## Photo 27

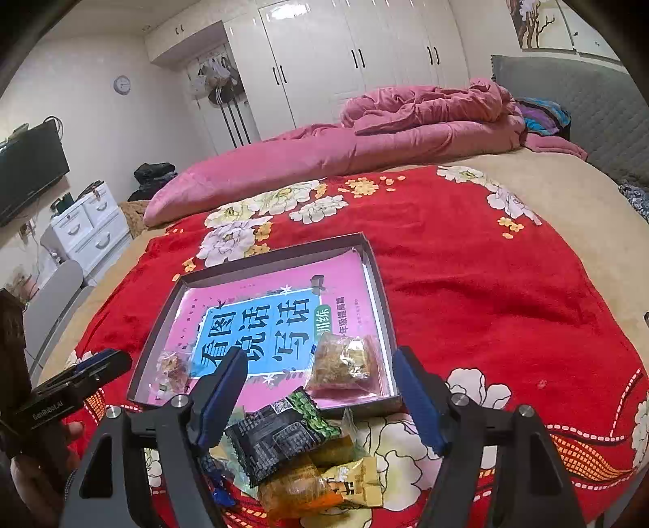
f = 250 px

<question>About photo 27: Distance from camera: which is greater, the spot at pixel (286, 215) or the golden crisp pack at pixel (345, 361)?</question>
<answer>spot at pixel (286, 215)</answer>
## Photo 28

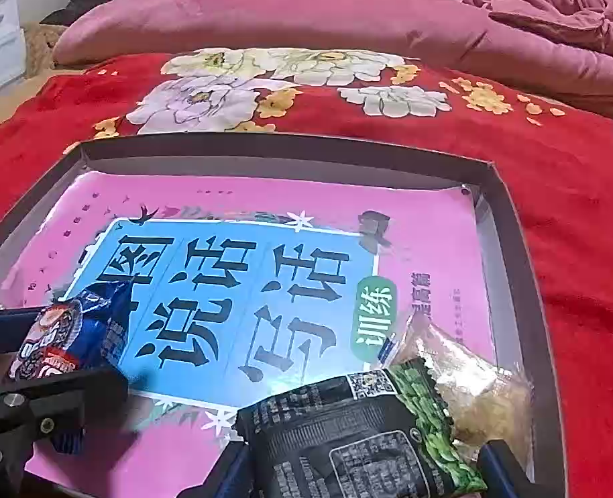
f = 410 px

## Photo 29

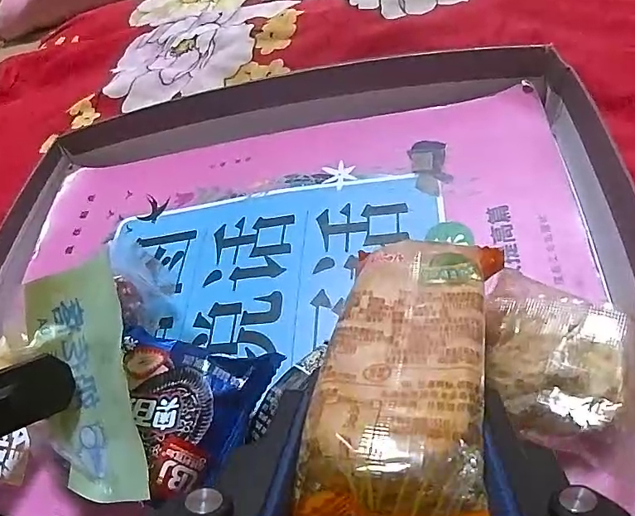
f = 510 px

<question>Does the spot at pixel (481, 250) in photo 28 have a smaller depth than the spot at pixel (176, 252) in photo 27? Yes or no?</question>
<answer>yes</answer>
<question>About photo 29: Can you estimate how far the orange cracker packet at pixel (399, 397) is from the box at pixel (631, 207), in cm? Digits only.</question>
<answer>11.6</answer>
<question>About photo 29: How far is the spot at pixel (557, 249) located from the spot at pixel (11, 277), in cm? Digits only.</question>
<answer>27.6</answer>
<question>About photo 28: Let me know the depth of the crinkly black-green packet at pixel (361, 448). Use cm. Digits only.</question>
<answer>9.3</answer>
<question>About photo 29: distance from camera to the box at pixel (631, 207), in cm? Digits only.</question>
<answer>15.4</answer>
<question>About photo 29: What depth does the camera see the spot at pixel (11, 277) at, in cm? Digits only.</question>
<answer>25.1</answer>
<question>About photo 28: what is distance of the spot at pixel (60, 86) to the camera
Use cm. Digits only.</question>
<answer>46.7</answer>
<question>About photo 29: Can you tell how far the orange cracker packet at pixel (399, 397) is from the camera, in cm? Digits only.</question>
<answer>10.5</answer>
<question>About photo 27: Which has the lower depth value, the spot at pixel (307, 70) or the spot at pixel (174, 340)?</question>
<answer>spot at pixel (174, 340)</answer>
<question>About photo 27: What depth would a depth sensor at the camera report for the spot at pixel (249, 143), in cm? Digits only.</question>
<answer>283.6</answer>
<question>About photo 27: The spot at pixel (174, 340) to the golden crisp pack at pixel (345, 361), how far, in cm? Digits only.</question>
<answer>25.3</answer>
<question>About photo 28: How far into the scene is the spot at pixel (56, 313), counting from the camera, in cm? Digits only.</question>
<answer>14.3</answer>
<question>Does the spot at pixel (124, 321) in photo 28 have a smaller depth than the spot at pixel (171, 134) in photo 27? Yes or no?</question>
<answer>yes</answer>
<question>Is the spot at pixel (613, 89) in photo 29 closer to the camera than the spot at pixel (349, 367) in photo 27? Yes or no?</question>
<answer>no</answer>
